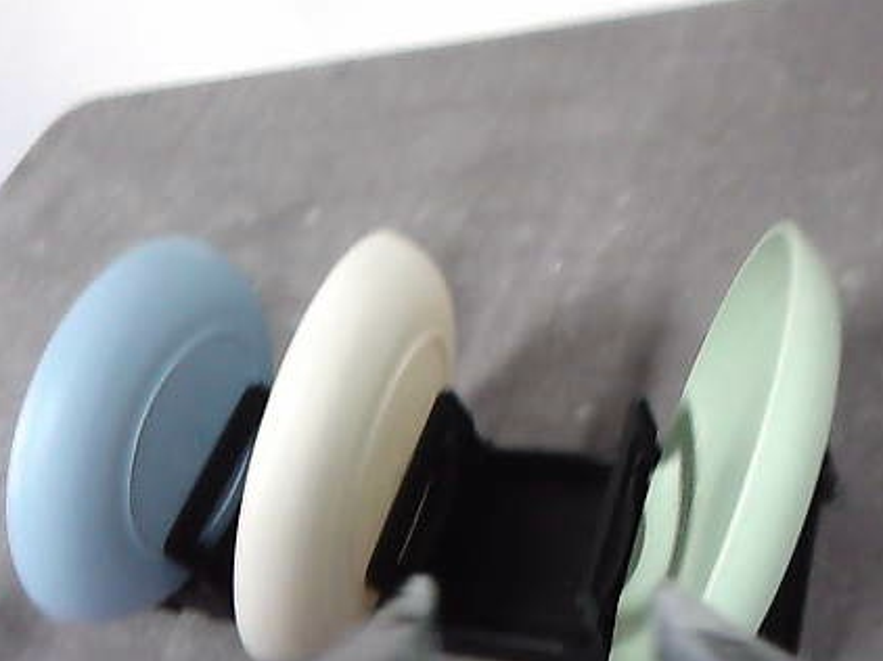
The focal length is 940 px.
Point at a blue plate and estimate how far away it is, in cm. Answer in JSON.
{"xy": [145, 369], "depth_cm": 39.1}
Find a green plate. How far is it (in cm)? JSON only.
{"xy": [712, 442], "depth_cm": 43.2}
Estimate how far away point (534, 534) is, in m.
0.482
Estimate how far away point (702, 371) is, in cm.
43.6
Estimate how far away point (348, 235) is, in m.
0.688
